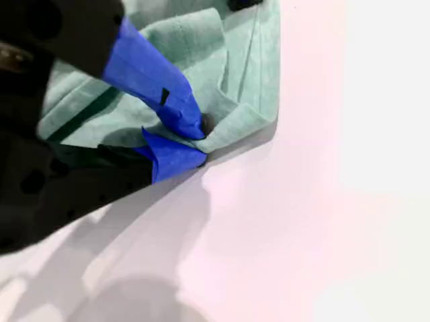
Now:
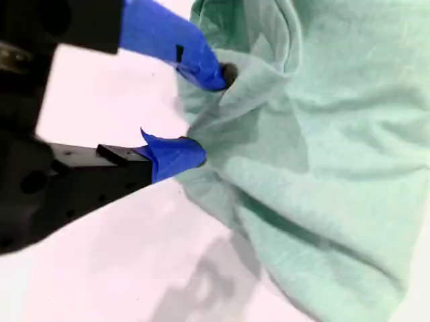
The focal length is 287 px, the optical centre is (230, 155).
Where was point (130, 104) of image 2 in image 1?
out of view
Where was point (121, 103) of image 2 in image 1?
out of view
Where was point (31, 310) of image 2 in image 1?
out of view
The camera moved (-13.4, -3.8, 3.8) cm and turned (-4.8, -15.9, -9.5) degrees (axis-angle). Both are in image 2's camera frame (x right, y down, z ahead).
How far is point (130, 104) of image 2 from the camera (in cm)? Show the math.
Same point in image 1: out of view, so can't triangulate
Depth by eye ≈ 32.1 cm
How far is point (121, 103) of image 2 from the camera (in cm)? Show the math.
Same point in image 1: out of view, so can't triangulate
Depth by eye ≈ 32.9 cm
